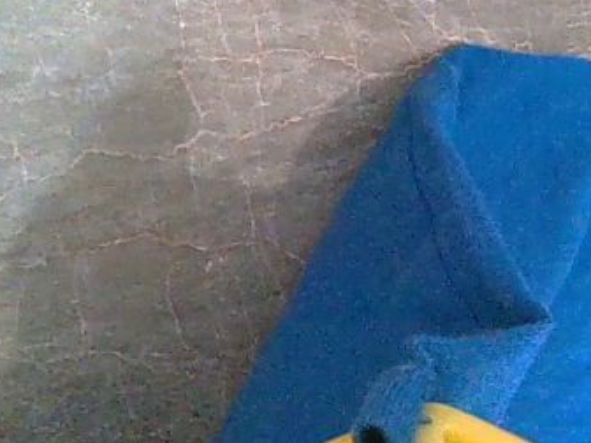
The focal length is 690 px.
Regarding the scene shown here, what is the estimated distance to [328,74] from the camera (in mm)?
187

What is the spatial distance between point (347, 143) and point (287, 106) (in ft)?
0.064

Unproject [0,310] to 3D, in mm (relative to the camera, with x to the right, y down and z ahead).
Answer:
(-71, 21, 179)

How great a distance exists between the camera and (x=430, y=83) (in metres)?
0.187

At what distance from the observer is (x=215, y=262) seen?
188 mm

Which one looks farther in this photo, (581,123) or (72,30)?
(581,123)

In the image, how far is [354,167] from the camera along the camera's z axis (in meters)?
0.193

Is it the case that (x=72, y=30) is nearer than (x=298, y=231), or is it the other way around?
(x=72, y=30)

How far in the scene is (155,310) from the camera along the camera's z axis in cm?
18.7

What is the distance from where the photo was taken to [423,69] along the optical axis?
192mm

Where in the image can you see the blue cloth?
(424, 375)

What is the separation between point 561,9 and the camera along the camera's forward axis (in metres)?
0.198

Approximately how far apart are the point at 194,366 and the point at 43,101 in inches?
3.06

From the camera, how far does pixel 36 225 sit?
0.582ft

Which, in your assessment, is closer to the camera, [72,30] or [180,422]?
[72,30]

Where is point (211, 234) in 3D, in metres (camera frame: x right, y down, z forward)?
(-0.021, 0.003, 0.187)

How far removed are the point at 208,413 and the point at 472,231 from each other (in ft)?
0.288

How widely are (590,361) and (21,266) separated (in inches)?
6.75
